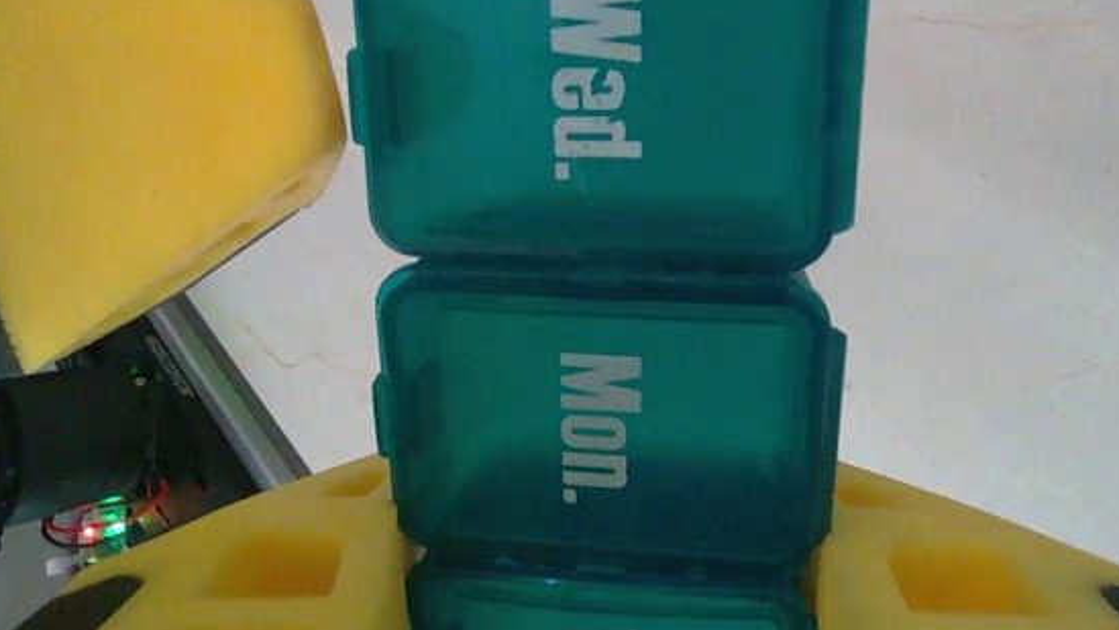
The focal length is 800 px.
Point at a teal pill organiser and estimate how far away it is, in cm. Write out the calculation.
Location: (620, 84)
Opposite edges: (351, 85), (861, 85)
Span in the image = 861 - 351 = 510 px
True span ≈ 4.0 cm
Depth = focal length · true span / span in the image = 800 · 4.0 / 510 = 6.3 cm
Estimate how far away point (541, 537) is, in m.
0.07
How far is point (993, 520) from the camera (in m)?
0.07
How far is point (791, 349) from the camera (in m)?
0.06
